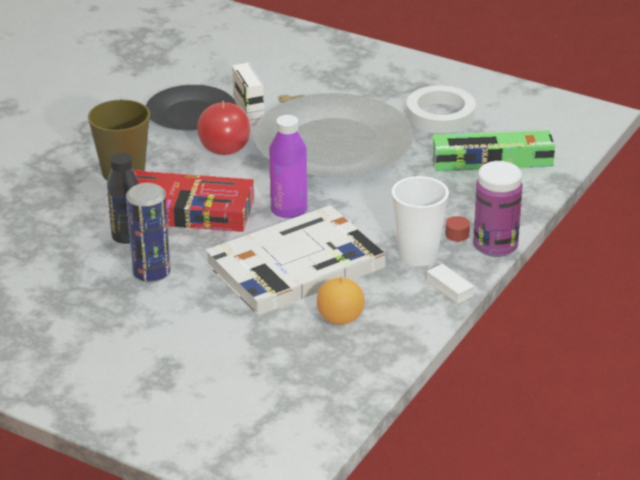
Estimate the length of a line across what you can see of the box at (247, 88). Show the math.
Physical span ~ 9.2 cm
Edges: (247, 63), (249, 119)
Apparent span = sqrt((249 - 247)**2 + (119 - 63)**2) = 56 px
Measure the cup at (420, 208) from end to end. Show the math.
Physical span ~ 12.2 cm
Edges: (420, 177), (420, 265)
Apparent span = 265 - 177 = 88 px
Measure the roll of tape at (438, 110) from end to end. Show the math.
Physical span ~ 10.5 cm
Edges: (407, 110), (474, 110)
Apparent span = 474 - 407 = 67 px
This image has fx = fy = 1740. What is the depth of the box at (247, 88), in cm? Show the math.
Depth = focal length * physical span / apparent span = 1740 * 9.2 / 56 = 285.9 cm
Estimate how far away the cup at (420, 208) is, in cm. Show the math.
Depth = focal length * physical span / apparent span = 1740 * 12.2 / 88 = 241.2 cm
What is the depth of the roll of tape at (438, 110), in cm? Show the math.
Depth = focal length * physical span / apparent span = 1740 * 10.5 / 67 = 272.7 cm
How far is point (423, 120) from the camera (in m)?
2.714
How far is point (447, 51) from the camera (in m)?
4.759
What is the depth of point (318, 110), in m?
2.758
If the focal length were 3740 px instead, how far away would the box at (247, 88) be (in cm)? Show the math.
Depth = focal length * physical span / apparent span = 3740 * 9.2 / 56 = 614.4 cm
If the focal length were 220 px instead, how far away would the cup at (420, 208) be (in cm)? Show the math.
Depth = focal length * physical span / apparent span = 220 * 12.2 / 88 = 30.5 cm
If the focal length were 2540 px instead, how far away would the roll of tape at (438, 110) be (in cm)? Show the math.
Depth = focal length * physical span / apparent span = 2540 * 10.5 / 67 = 398.1 cm
